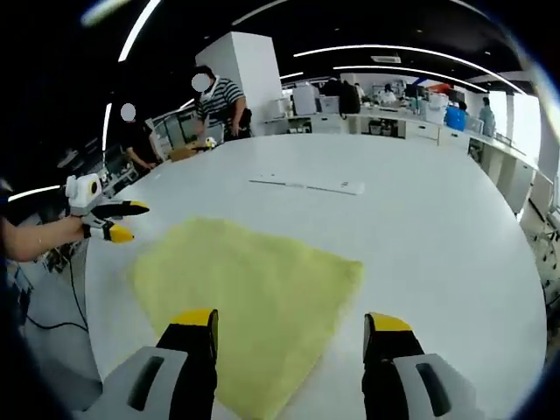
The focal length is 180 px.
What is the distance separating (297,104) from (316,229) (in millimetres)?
2369

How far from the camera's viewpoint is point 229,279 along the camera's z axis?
0.771 ft

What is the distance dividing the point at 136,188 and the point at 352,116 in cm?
245.1

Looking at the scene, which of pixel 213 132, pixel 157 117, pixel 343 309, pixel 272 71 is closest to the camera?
pixel 343 309

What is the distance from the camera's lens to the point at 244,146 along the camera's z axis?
3.133 ft

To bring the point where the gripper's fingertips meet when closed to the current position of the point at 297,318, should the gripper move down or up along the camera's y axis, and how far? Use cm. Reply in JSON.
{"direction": "down", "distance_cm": 4.3}

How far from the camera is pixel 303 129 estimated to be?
267.4 centimetres

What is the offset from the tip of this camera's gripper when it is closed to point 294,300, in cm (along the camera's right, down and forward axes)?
(-0.3, 2.7, 6.9)

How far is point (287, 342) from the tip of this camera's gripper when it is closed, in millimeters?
70

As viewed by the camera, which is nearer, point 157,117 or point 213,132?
point 213,132

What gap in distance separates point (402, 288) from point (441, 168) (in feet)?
1.626

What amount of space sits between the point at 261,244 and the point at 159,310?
0.632 ft

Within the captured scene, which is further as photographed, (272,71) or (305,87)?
(272,71)

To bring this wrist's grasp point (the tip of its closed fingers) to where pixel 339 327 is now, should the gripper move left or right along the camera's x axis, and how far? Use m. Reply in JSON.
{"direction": "right", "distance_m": 0.042}

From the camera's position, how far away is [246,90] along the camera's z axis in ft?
7.111

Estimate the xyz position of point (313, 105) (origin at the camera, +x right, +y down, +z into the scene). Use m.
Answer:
(0.333, -1.542, 1.983)

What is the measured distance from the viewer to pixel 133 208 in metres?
0.265

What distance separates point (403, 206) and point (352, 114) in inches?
82.54

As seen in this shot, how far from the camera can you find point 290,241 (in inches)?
10.88

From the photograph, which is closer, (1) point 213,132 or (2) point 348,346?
(2) point 348,346

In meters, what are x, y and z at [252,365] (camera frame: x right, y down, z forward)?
(-0.035, 0.138, 0.145)

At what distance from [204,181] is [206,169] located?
0.172m

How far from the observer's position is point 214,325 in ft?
0.295

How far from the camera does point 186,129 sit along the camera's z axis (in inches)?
186.29

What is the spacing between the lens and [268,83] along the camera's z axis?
7.928 ft

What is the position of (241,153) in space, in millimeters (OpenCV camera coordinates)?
(-216, -348, 818)

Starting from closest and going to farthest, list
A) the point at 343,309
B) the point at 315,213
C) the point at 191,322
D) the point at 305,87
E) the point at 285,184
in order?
the point at 191,322 → the point at 343,309 → the point at 315,213 → the point at 285,184 → the point at 305,87
